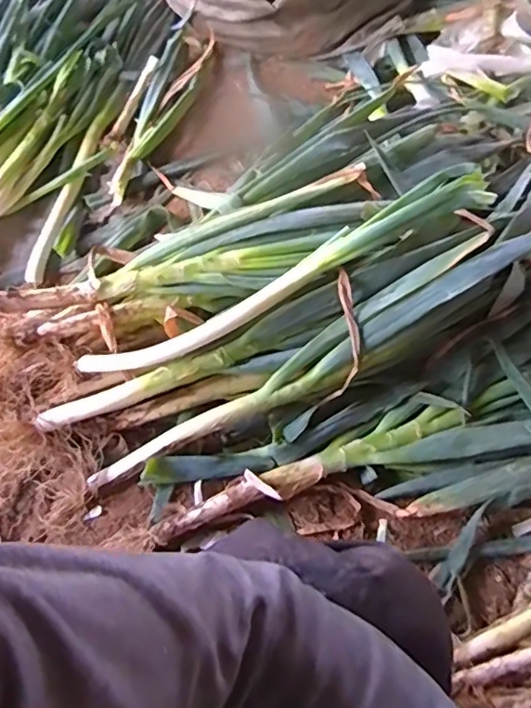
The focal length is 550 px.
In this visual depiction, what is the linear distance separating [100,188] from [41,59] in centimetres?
37.4

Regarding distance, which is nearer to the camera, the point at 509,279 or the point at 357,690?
the point at 357,690

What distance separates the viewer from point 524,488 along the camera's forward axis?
2.737 feet

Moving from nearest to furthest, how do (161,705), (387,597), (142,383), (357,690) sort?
(161,705)
(357,690)
(387,597)
(142,383)

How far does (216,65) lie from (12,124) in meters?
0.509

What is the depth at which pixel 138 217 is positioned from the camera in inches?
42.89

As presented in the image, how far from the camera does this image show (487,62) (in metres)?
1.189

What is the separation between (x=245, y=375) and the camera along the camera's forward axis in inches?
34.30

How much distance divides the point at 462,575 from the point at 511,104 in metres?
0.973

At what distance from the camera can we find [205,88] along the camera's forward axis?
4.282 ft

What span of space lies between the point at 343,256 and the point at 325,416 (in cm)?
24.8

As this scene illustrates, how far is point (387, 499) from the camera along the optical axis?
2.859 feet

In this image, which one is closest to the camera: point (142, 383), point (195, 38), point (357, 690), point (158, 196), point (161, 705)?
point (161, 705)

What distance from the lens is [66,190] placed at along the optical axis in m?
1.105

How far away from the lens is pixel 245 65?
1344mm

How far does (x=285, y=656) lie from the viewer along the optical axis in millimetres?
298

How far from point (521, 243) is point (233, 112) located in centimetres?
73.2

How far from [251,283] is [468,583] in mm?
559

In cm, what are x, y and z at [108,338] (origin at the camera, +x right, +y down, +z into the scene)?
(-24.4, -2.4, 86.1)

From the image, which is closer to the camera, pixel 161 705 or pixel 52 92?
pixel 161 705

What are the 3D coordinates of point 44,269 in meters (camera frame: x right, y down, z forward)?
(-0.411, -0.156, 1.030)

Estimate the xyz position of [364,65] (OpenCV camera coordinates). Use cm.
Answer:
(22.5, -65.7, 126.5)
